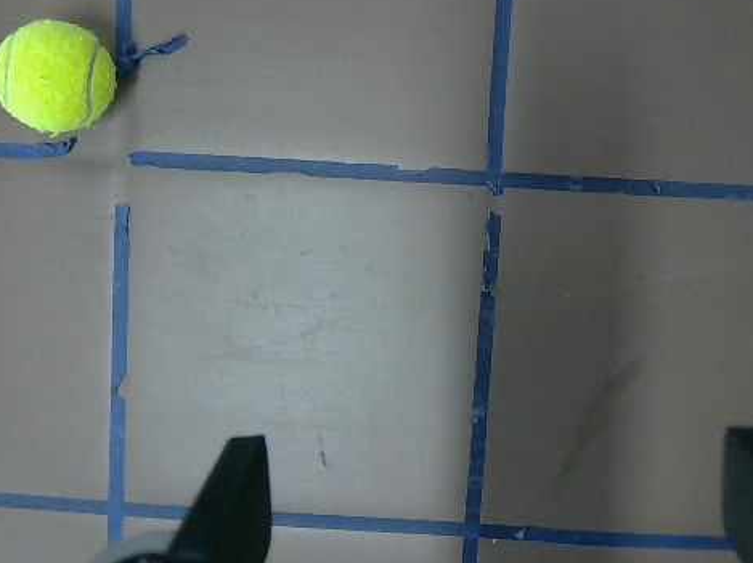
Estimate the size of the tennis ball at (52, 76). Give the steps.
Physical size: about 6.4 cm
Edge pixels: (13, 116), (93, 36)
Apparent size = sqrt((93 - 13)^2 + (116 - 36)^2) = 113 px
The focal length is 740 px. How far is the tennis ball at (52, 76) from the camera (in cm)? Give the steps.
Distance = focal length * physical size / apparent size = 740 * 6.4 / 113 = 41.9 cm
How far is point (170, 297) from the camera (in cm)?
48.6
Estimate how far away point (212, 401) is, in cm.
49.3
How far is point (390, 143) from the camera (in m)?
0.47
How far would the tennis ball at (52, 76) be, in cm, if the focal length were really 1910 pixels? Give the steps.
Distance = focal length * physical size / apparent size = 1910 * 6.4 / 113 = 108.2 cm
